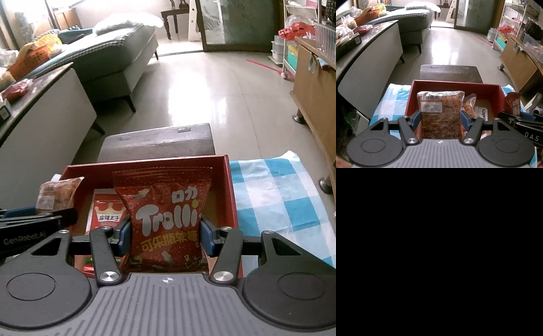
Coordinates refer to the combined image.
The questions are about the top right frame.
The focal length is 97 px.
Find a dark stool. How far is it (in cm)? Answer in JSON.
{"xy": [450, 73], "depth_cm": 40.4}
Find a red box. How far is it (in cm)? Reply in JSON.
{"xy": [455, 85], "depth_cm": 27.4}
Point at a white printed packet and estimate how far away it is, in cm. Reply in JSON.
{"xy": [481, 112], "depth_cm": 26.4}
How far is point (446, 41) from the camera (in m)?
1.08
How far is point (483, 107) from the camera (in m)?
0.28
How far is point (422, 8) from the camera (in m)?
0.75
